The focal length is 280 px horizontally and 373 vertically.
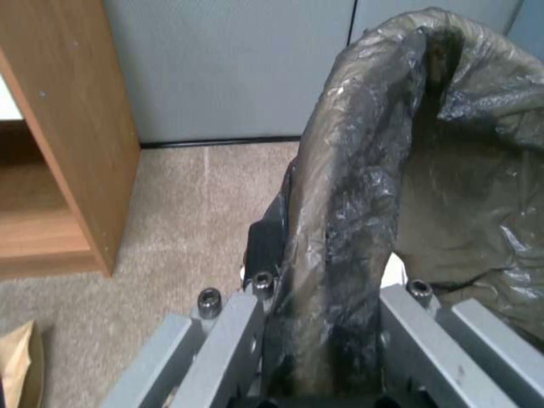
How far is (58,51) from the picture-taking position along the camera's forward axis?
0.43 m

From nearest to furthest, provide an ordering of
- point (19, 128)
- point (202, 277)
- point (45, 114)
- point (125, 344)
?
point (45, 114) < point (125, 344) < point (202, 277) < point (19, 128)

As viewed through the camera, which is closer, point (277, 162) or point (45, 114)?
point (45, 114)

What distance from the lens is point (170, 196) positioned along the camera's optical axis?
0.72m

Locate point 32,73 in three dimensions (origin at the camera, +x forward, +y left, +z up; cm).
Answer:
(37.2, 32.1, 13.4)

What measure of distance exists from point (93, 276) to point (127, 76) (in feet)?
1.17

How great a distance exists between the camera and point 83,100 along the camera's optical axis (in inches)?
19.43

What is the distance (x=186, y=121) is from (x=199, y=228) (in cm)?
24.5

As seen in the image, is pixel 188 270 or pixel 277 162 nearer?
pixel 188 270

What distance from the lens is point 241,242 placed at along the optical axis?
0.66 metres

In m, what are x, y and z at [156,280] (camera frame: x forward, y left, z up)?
(0.589, 0.245, -0.115)

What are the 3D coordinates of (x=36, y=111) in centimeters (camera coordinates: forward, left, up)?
(37.8, 32.1, 9.7)

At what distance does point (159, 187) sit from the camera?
0.73 metres

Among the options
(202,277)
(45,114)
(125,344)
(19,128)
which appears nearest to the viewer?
(45,114)

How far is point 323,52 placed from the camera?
0.70 metres

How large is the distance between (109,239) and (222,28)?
0.42 meters

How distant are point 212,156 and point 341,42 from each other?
1.345 feet

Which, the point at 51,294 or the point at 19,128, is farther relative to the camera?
the point at 19,128

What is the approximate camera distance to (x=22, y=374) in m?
0.44

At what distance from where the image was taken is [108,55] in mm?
593

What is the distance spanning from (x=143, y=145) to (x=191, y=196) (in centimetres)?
21.1

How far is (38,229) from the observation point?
0.55 metres

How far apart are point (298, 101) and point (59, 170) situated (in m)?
0.56
